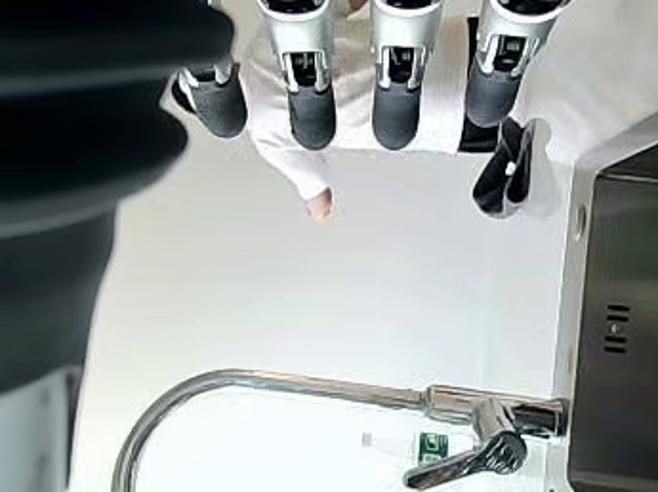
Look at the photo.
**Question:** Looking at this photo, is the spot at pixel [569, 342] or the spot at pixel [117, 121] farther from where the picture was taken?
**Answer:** Of the pair the spot at pixel [569, 342] and the spot at pixel [117, 121], the one farther out is the spot at pixel [569, 342].

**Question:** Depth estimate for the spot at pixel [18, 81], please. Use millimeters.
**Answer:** From the viewpoint of this photo, the spot at pixel [18, 81] is 52 millimeters away.

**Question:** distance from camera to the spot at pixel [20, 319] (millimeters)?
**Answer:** From where the picture was taken, the spot at pixel [20, 319] is about 63 millimeters away.

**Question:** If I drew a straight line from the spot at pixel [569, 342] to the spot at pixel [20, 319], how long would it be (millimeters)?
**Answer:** The vector from the spot at pixel [569, 342] to the spot at pixel [20, 319] has a length of 572 millimeters.

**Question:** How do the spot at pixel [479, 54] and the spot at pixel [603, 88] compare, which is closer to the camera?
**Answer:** Between the spot at pixel [479, 54] and the spot at pixel [603, 88], the one closer to the camera is the spot at pixel [479, 54].

